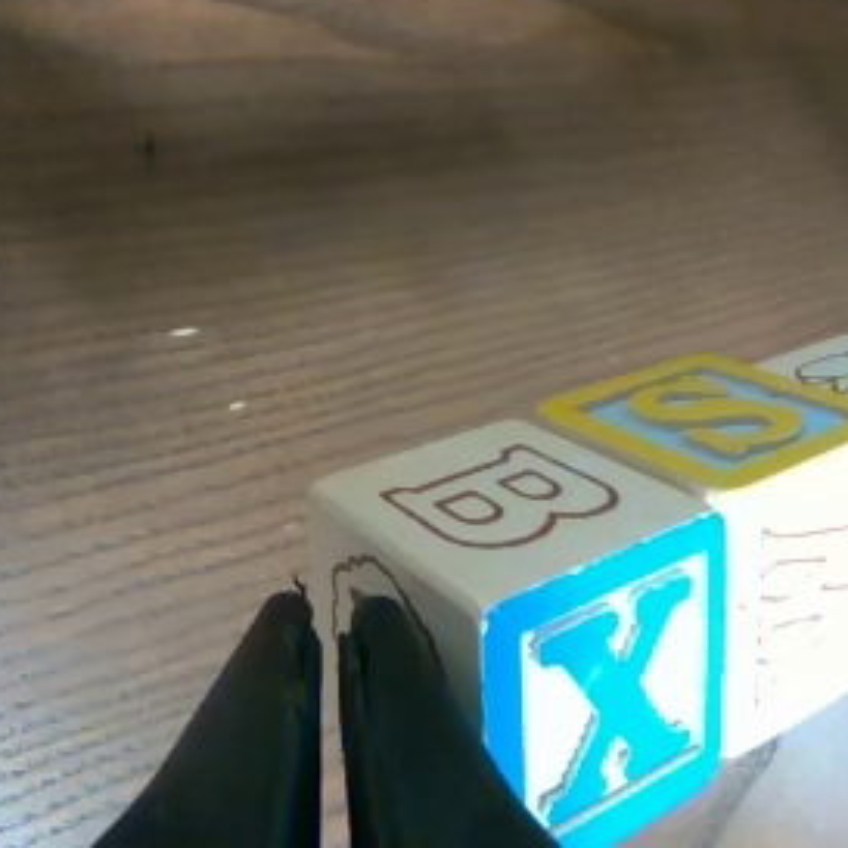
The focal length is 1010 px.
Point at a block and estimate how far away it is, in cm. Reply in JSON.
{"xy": [548, 557], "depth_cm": 8.9}
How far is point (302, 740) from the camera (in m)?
0.069
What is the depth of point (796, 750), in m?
0.282
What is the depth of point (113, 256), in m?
0.185
